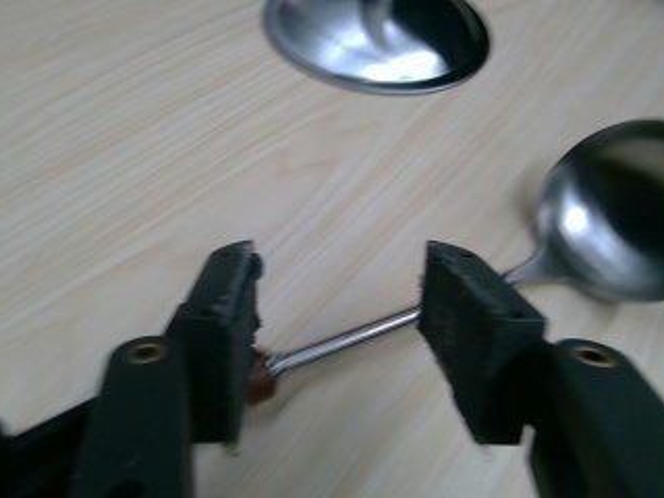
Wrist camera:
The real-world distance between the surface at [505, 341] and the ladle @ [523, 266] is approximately 137 millimeters.
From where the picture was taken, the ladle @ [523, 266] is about 199 millimeters away.
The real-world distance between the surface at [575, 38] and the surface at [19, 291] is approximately 358 millimeters.
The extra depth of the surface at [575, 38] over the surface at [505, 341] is 239 millimeters.
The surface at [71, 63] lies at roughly 239 millimeters from the camera.
